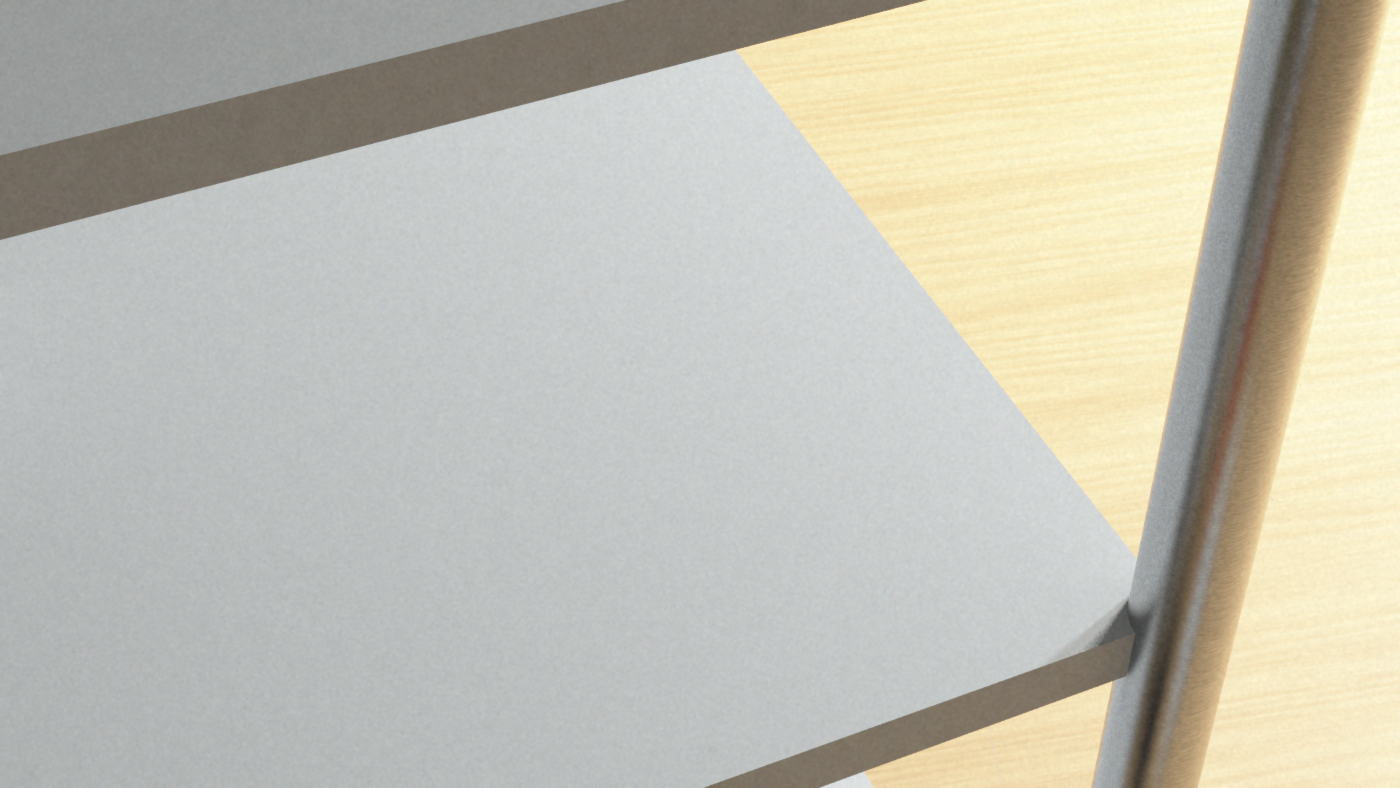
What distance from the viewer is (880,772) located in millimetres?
733

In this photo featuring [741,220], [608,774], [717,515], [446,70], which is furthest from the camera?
[741,220]

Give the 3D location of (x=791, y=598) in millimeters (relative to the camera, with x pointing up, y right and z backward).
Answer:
(-31, 14, -394)

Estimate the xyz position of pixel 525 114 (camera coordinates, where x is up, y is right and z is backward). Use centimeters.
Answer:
(5.2, -3.3, -48.1)

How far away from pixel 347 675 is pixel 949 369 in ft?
0.383

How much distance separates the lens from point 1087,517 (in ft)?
1.339

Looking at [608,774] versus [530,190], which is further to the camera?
[530,190]

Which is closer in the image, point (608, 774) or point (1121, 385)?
point (608, 774)

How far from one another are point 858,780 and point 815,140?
0.438 m

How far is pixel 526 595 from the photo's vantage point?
1.292ft

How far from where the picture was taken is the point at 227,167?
0.853ft

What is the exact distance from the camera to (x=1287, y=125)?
0.318 metres

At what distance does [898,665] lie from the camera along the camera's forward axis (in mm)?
385

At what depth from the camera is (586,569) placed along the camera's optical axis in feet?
1.305

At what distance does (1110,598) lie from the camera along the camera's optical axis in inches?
15.57

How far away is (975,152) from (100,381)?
1.837 feet

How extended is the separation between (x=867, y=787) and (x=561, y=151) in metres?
0.158

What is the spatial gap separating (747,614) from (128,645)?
0.306ft

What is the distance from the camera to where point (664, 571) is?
15.66 inches

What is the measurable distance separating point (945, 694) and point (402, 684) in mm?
81

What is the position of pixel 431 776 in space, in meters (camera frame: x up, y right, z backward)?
(-0.055, -0.039, -0.368)

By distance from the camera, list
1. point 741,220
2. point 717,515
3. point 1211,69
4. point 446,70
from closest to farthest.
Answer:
point 446,70 → point 717,515 → point 741,220 → point 1211,69
